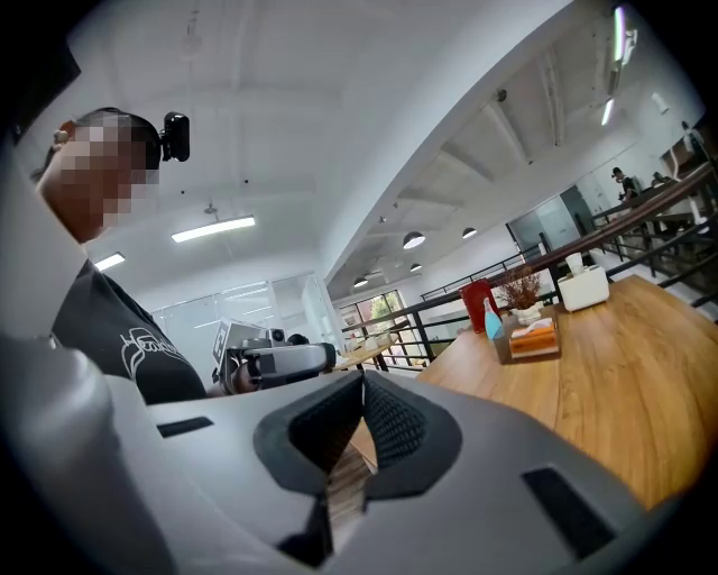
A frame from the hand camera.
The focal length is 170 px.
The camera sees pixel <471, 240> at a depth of five hundred ninety-four centimetres.
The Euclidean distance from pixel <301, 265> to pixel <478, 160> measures five hundred twenty-nine centimetres.
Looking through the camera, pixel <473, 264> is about five hundred eighty-five centimetres away.
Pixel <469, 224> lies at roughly five hundred sixty-seven centimetres from the camera.
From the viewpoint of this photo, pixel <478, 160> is three hundred thirty-two centimetres away.
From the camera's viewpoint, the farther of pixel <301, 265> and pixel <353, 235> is pixel <301, 265>.
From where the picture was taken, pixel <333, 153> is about two hundred twenty-six centimetres away.
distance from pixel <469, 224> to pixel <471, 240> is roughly sixty-nine centimetres
